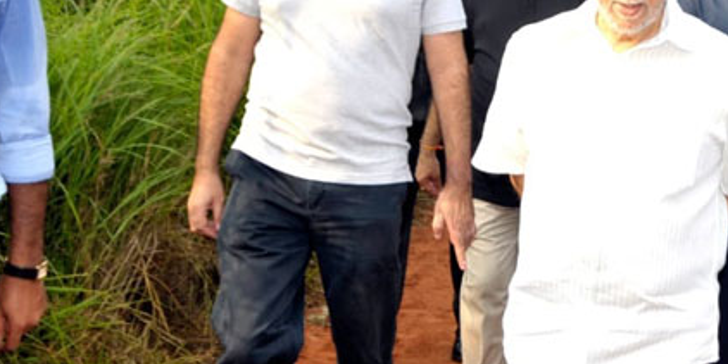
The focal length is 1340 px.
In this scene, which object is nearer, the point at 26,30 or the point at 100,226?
the point at 26,30

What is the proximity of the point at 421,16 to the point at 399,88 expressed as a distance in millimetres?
243

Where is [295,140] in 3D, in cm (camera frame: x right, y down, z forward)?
(-21, -13, 413)

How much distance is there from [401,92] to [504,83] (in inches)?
33.7

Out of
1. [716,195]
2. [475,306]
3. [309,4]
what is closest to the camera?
[716,195]

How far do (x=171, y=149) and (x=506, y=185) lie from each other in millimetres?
1527

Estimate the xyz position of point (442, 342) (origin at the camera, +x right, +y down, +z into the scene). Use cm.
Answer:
(40, 82, 687)

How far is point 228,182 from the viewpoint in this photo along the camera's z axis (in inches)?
270

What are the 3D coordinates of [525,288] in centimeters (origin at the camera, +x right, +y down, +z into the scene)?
(40, 26, 328)

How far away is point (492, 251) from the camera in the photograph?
5121 mm

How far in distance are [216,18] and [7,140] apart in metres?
3.83

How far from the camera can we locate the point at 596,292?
3151 mm

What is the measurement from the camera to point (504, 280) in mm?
5096

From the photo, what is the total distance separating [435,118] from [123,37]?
1.45 m

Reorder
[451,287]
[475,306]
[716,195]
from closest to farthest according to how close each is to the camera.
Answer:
[716,195]
[475,306]
[451,287]

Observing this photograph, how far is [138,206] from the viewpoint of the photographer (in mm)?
5750

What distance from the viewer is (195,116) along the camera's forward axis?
6289mm

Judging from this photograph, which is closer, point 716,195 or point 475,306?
point 716,195

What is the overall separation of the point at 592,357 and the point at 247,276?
1.36 m

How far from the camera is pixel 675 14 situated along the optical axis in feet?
10.6

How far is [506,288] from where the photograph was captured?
16.7ft

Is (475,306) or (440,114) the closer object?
(440,114)

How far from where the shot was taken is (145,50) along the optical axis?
248 inches
